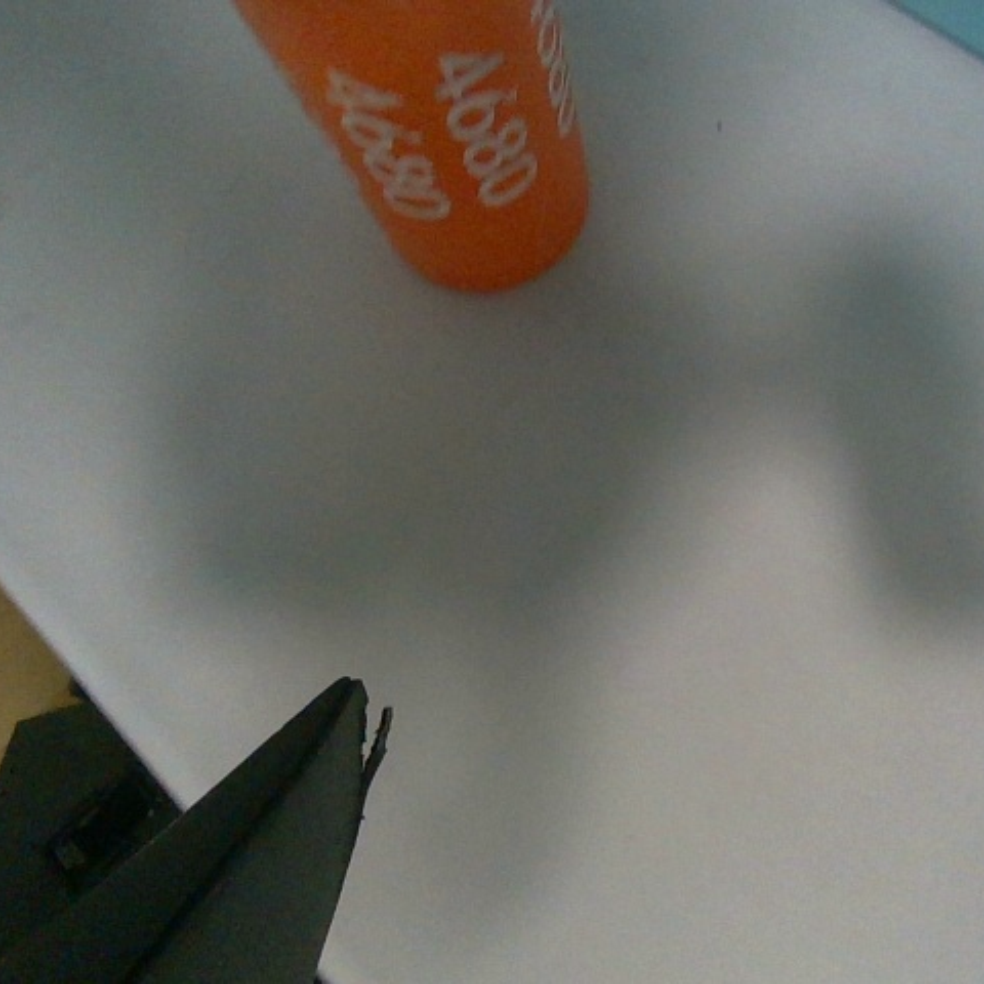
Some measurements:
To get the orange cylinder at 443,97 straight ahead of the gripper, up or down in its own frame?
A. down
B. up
B
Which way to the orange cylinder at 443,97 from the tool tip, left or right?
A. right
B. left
B
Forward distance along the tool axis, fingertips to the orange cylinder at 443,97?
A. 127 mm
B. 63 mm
B
